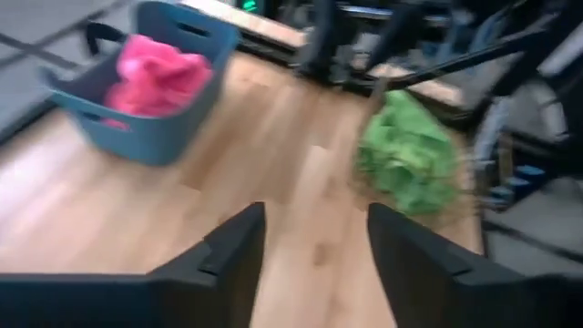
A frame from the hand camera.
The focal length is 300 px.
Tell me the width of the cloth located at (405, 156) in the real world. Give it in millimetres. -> ~189 mm
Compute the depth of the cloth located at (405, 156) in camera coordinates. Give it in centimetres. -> ~47.1 cm
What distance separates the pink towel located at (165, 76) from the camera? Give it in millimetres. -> ~441 mm
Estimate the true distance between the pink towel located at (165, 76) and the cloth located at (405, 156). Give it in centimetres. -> ~39.2 cm
